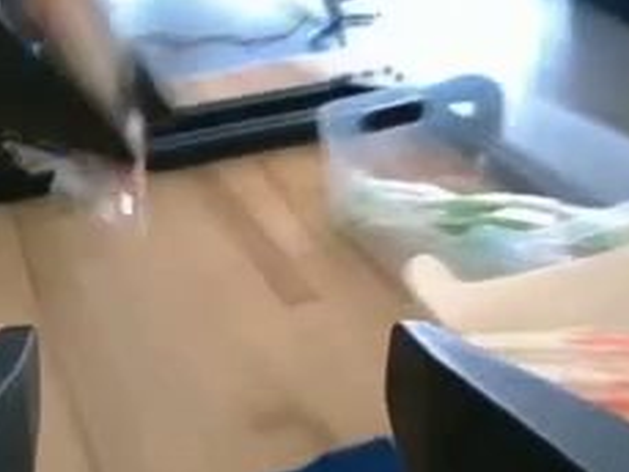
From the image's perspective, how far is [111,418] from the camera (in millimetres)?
462

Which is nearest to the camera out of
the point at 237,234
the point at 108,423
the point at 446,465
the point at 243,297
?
the point at 446,465

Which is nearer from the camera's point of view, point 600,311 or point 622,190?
point 600,311

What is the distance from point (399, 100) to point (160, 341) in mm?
295

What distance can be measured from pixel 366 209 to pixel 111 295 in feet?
0.582

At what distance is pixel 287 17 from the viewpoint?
3.445 m

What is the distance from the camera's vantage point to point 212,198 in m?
0.665

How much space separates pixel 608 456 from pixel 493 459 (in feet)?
0.038

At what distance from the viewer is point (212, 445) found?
0.450 metres

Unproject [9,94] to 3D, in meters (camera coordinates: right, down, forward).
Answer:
(-0.066, -0.031, 0.185)

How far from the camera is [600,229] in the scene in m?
0.511

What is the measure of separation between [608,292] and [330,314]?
0.493 ft

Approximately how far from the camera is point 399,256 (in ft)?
1.911

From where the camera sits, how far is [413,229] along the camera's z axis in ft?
1.861

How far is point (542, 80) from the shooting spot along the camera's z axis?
118.99 inches

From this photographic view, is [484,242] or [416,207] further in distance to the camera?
[416,207]

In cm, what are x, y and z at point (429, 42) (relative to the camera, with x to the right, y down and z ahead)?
(39.9, -69.9, 333.6)

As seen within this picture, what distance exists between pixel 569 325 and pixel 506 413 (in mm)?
431

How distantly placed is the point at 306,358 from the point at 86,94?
0.344 metres

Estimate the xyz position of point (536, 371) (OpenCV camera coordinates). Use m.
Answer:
(0.103, 0.065, 0.456)

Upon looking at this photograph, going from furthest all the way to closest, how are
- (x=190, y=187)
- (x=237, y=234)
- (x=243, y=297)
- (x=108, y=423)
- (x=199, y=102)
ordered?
(x=199, y=102) → (x=190, y=187) → (x=237, y=234) → (x=243, y=297) → (x=108, y=423)

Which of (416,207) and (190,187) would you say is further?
(190,187)

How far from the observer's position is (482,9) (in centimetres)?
364.4
